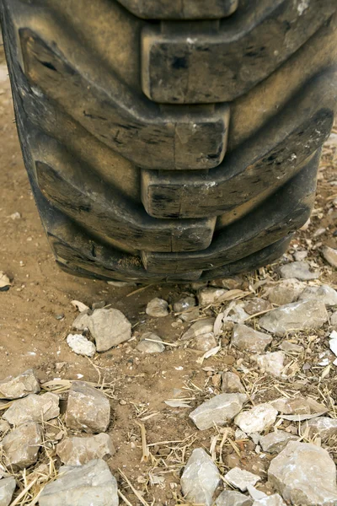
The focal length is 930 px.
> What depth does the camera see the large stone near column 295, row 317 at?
153 cm.
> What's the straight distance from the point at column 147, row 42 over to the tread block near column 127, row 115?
10 cm.
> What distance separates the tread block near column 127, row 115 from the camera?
115 cm.
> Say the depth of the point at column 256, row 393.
140 cm.
